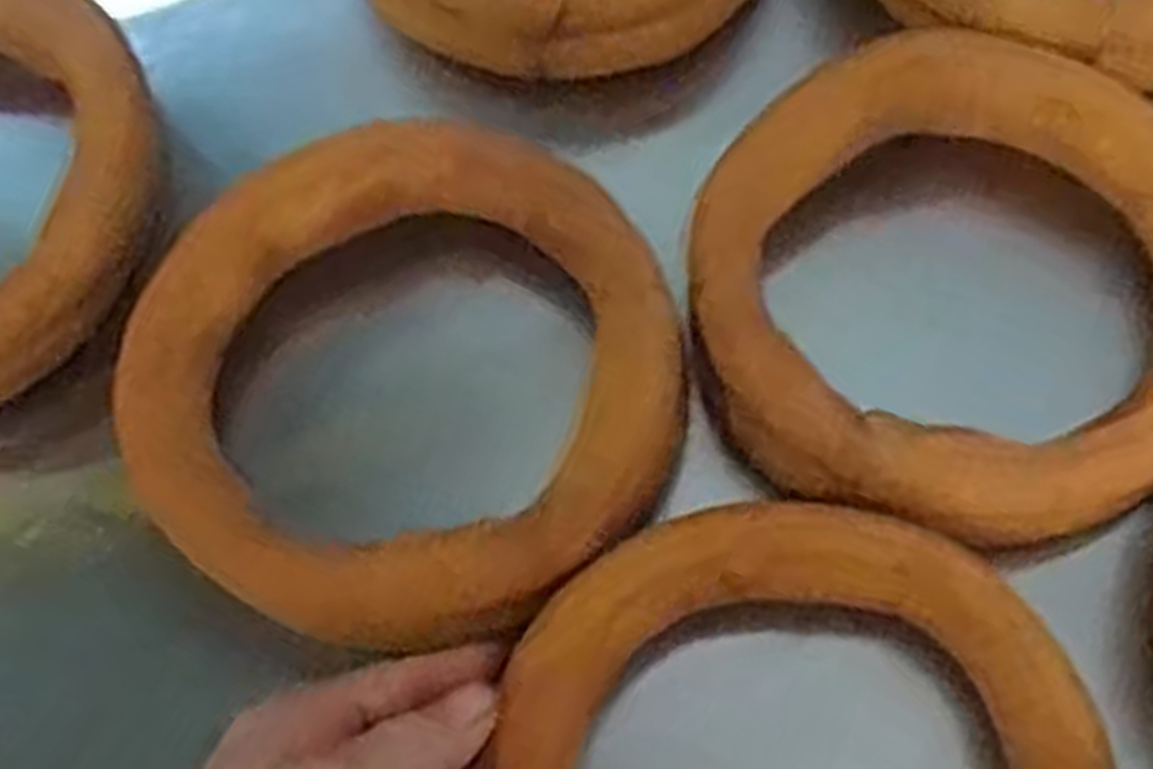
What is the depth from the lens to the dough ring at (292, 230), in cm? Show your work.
Edge pixels: (111, 387), (686, 384)
True span parallel to the image plane ≈ 18.8 cm
Apparent span = √((686 - 111)² + (387 - 384)²) = 575 px
Focal length ≈ 1330 px
Depth = focal length × true span / apparent span = 1330 × 18.8 / 575 = 43.5 cm
